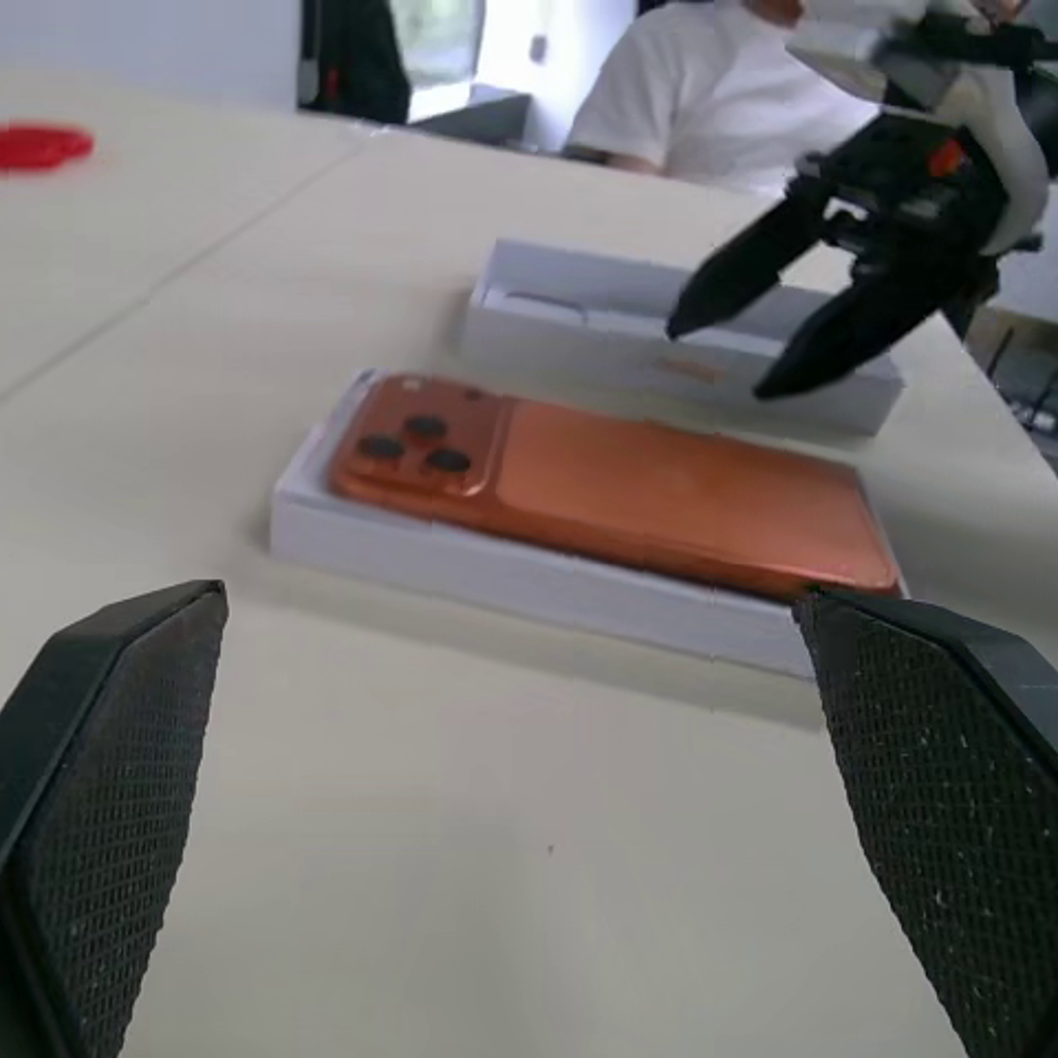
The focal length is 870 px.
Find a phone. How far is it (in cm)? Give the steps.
Pixel: (708, 508)
Edge pixels: (350, 431), (886, 547)
Span in the image = √((886 - 350)² + (547 - 431)²) = 548 px
Actual span ≈ 16.0 cm
Distance = focal length × actual span / span in the image = 870 × 16.0 / 548 = 25.4 cm
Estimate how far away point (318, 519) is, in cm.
24.2
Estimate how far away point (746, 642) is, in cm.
23.4
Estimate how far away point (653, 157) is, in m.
1.014
